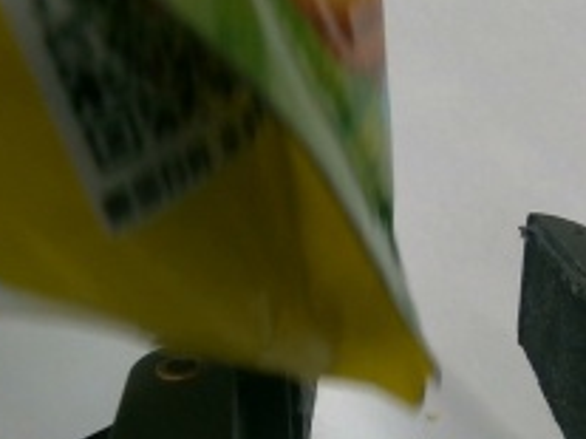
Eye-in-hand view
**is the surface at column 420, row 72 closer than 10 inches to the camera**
Yes.

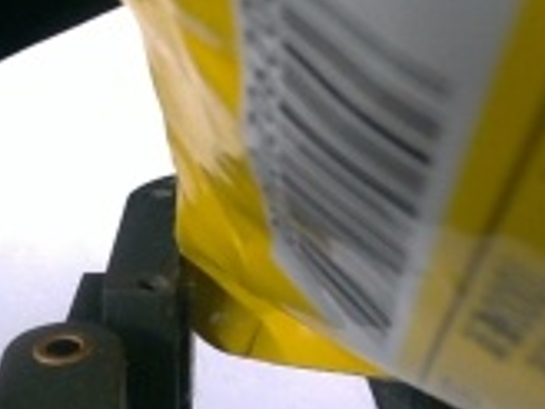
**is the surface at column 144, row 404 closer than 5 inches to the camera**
Yes.

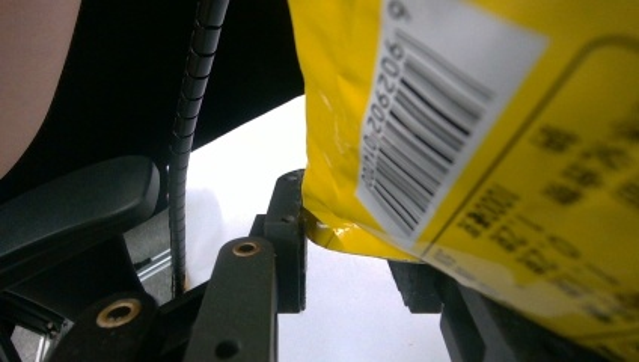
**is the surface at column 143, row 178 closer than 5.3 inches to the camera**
No.

